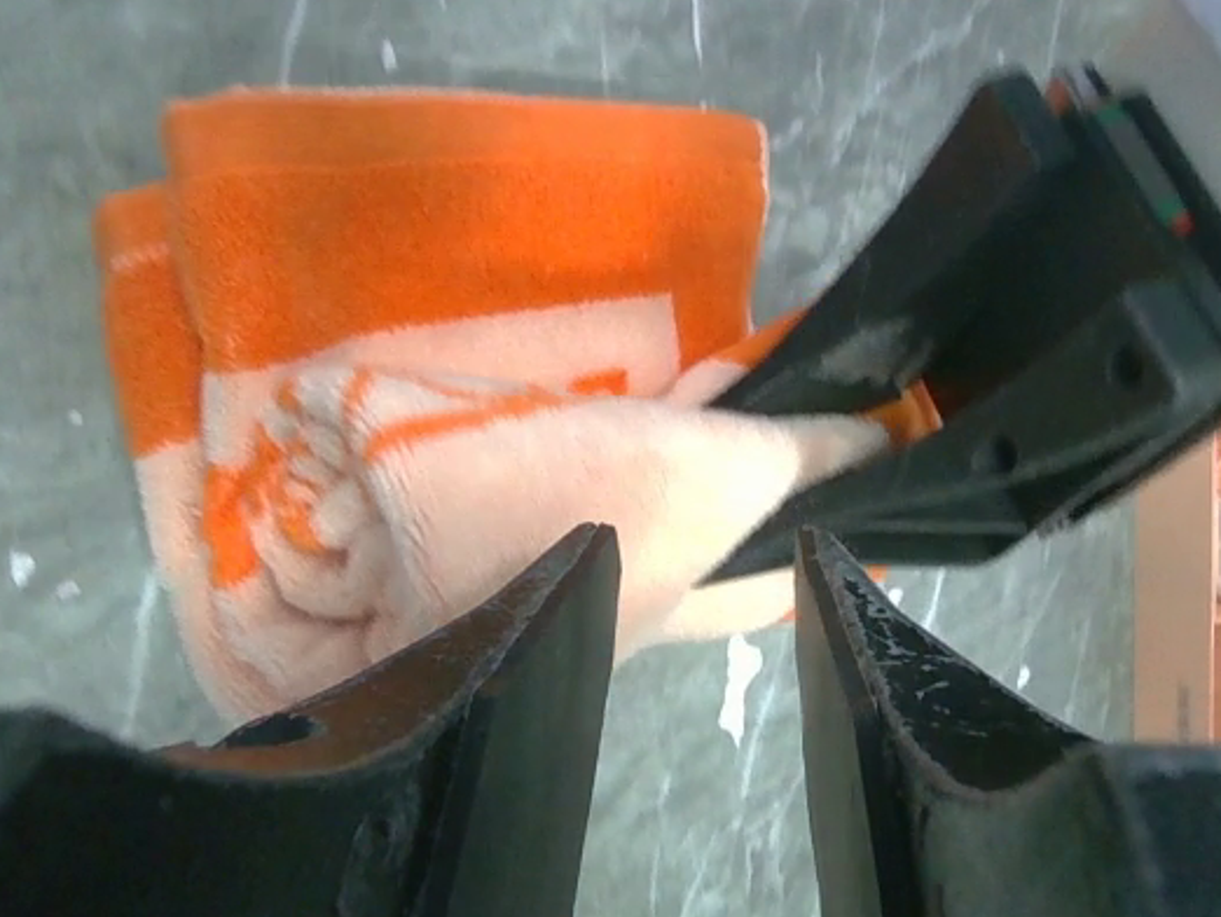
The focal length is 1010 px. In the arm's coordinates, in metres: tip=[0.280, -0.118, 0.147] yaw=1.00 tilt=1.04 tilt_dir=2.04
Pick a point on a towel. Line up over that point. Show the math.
Towel: at (433, 338)
Spot straight below the gripper: (542, 504)
Error right in the image ≈ 0.010 m (as if seen from straight overhead; perspective puts the point's pixel left of the landing spot)
Error up in the image ≈ 0.031 m
Image right, in the arm's axes = (cos(yaw), sin(yaw)) = (cos(1.00), sin(1.00)) = (0.540, 0.841)
Image up, in the arm's axes = (-sin(yaw), cos(yaw)) = (-0.841, 0.540)
Move = error right * image right + error up * image up = 0.010 * (0.540, 0.841) + 0.031 * (-0.841, 0.540) = (-0.021, 0.025) m
Goal = tip + move = (0.280, -0.118) + (-0.021, 0.025) = (0.259, -0.093) m
Length of the move = sqrt((-0.021)^2 + 0.025^2) = 0.033 m
Lined up already (within 0.02 m)? 0.033 >= 0.02, so no
